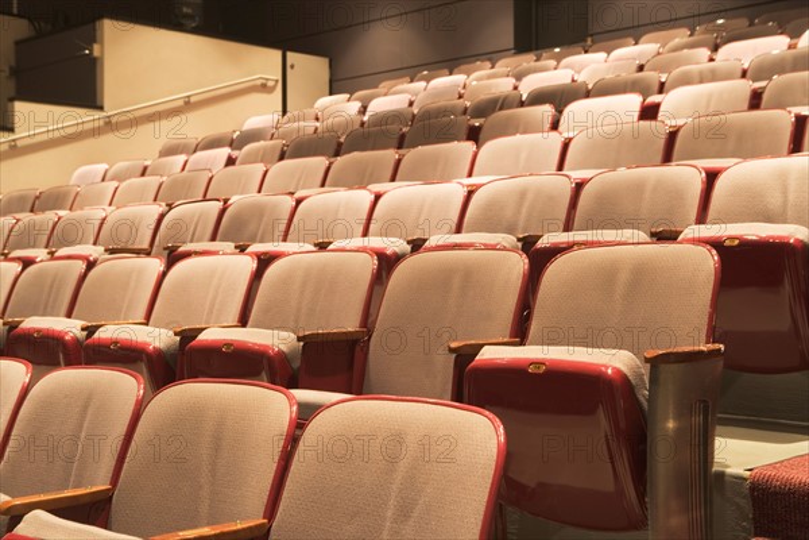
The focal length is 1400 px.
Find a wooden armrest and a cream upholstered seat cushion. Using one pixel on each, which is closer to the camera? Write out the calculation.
Wooden armrest: pixel (480, 344), depth ~ 375.9 cm
Cream upholstered seat cushion: pixel (585, 357), depth ~ 336.7 cm
Comparison: 336.7 < 375.9
Closer to the camera: cream upholstered seat cushion
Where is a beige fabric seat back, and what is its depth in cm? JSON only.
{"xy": [627, 299], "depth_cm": 376.7}
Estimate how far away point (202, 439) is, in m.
3.386
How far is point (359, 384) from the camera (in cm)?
425.1
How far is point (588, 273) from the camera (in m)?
3.884
